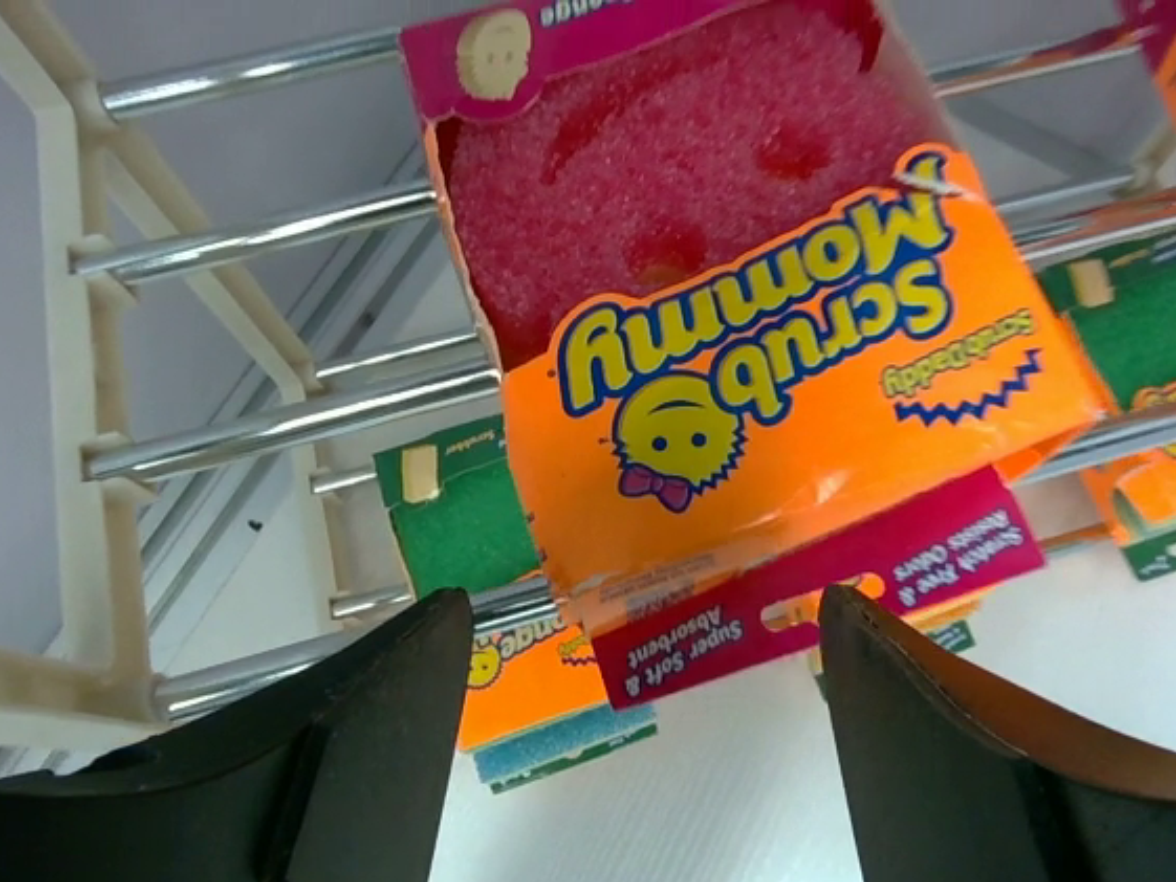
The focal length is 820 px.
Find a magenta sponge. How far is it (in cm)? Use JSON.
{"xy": [657, 162], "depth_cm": 16.7}
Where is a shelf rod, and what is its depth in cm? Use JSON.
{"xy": [256, 72], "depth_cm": 22.8}
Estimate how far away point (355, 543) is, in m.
0.366
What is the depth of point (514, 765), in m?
0.304
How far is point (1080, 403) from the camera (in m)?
0.146
